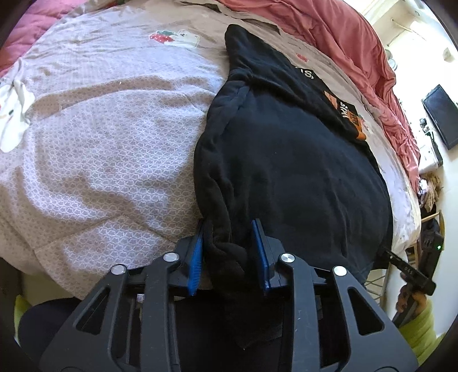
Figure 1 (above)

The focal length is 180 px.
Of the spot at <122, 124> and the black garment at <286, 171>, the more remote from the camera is the black garment at <286, 171>.
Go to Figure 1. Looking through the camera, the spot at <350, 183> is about 0.210 m away.
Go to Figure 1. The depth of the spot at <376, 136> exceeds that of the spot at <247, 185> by 0.315 m.
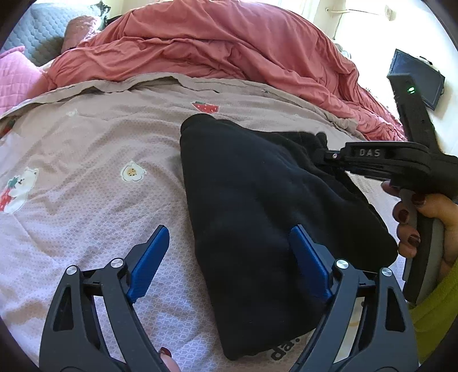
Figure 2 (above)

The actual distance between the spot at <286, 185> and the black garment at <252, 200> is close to 0.034 m.
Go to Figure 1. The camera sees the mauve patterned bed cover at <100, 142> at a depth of 0.103 m.
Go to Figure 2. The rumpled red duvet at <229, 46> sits 0.442 m from the camera.
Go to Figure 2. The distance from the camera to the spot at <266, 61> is 0.468 m.
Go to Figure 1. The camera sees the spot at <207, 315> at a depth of 0.093 m.
